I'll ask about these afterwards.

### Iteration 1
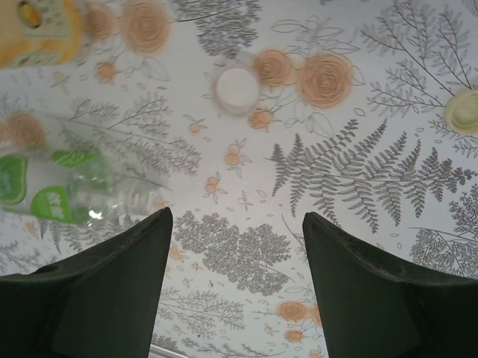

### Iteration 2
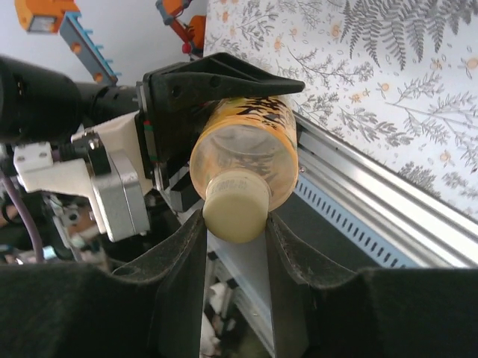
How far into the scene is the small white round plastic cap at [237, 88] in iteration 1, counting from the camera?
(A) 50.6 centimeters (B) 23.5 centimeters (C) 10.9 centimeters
(B) 23.5 centimeters
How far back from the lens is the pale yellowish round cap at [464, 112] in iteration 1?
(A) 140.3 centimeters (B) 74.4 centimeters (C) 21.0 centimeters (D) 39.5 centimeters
(C) 21.0 centimeters
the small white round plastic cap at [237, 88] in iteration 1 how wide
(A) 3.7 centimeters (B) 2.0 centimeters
(A) 3.7 centimeters
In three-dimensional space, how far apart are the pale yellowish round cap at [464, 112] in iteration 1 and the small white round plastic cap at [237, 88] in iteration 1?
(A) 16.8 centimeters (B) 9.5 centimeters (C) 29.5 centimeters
(A) 16.8 centimeters
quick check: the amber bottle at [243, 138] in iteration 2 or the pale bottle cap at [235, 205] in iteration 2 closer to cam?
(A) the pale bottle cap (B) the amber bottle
(A) the pale bottle cap
